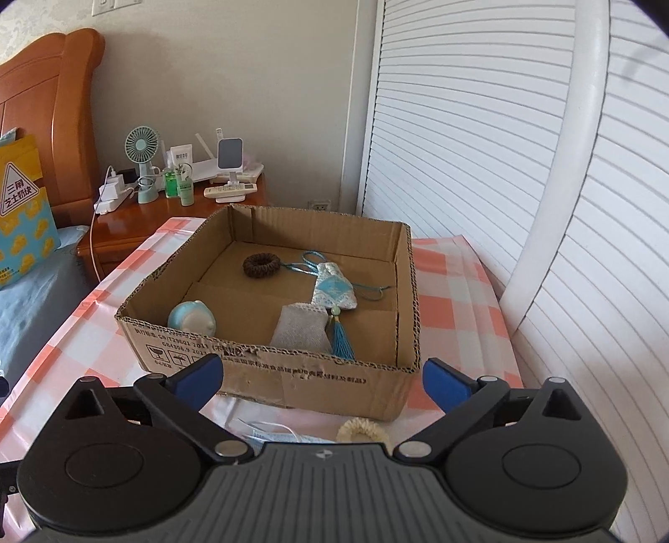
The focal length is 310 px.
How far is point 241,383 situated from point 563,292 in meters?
0.356

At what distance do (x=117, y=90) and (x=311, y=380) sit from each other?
1034 mm

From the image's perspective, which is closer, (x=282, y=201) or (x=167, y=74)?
(x=167, y=74)

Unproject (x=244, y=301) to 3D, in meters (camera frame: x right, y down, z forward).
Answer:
(-0.090, 0.017, 0.344)

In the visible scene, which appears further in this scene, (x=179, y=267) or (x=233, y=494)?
(x=179, y=267)

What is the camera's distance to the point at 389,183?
825 mm

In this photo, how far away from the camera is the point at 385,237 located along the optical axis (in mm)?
415

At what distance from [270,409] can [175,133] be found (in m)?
0.925

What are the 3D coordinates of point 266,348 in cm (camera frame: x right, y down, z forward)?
(-4.1, 4.4, 21.2)

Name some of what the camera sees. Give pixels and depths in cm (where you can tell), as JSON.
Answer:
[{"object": "cream hair ring", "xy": [362, 432]}, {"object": "dark hair ring", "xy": [262, 264]}, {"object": "cardboard box", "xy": [292, 376], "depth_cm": 22.4}, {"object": "grey sock", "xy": [300, 330], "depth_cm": 28.9}]

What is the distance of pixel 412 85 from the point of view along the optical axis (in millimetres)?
612

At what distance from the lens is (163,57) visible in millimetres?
654

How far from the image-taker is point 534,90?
0.957 ft

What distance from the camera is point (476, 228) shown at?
494mm

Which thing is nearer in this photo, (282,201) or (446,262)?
(446,262)

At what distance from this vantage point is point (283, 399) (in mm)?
247

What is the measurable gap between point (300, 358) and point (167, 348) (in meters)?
0.116

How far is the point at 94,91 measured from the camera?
2.075 ft
